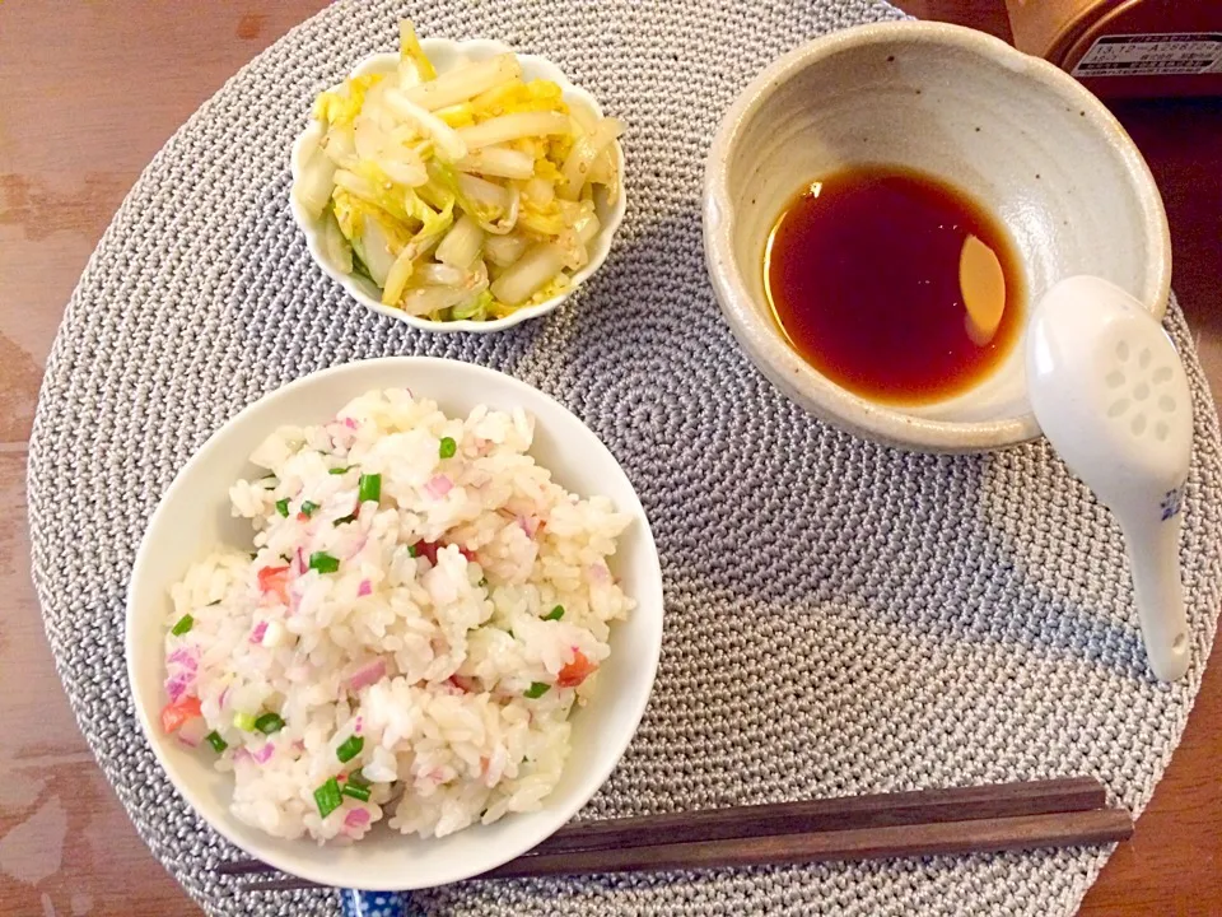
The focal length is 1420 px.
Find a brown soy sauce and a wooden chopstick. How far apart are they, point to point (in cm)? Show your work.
Brown soy sauce: at (889, 283), depth ≈ 38.2 cm
Wooden chopstick: at (821, 828), depth ≈ 34.4 cm
Difference across the image ≈ 13.9 cm
Depth difference = 38.2 − 34.4 = 3.8 cm
Straight-line distance = √(difference across the image² + depth difference²) = √(13.9² + 3.8²) = 14.4 cm
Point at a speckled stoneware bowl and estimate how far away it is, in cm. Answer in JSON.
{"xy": [956, 144], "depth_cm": 37.8}
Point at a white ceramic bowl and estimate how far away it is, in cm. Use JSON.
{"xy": [214, 525], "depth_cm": 33.7}
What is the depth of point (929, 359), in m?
0.374
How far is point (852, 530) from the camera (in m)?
0.370
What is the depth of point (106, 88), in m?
0.414
